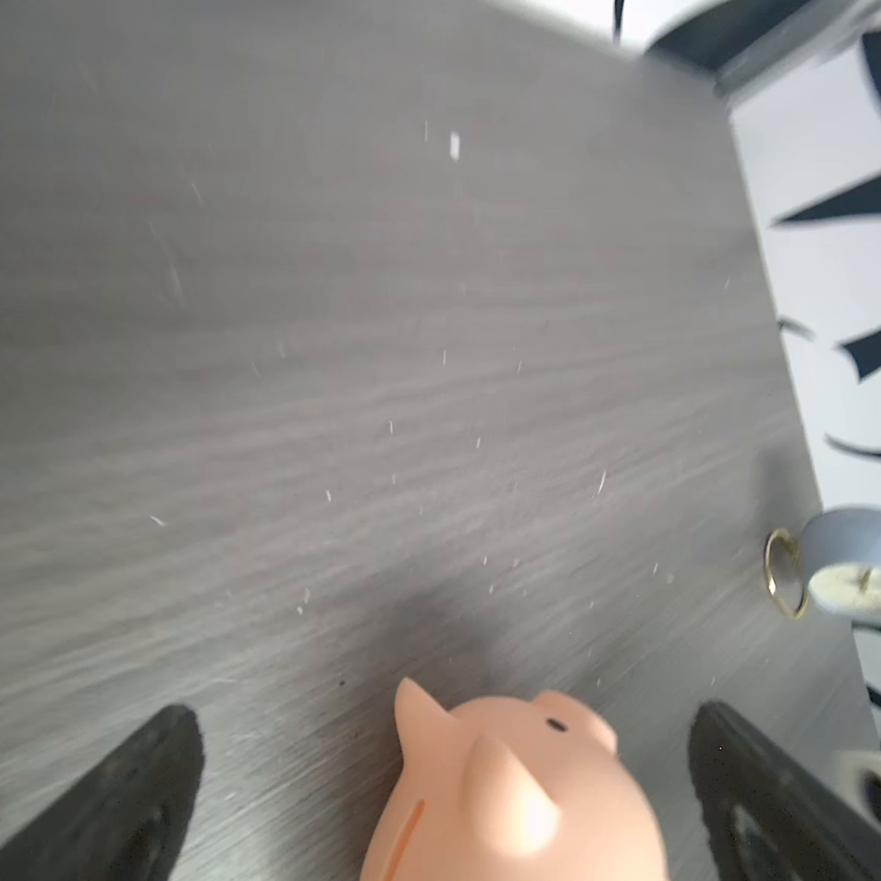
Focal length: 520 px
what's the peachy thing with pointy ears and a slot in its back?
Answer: a piggy bank
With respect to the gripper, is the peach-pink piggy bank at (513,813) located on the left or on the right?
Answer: right
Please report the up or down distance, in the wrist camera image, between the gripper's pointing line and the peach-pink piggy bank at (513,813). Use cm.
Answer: down 7.5cm
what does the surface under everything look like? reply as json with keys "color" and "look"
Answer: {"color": "grey", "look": "wood grain with small pale scratches or flecks"}
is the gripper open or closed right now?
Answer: open
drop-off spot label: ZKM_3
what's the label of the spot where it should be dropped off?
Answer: the drop-off spot is labelled ZKM_3.
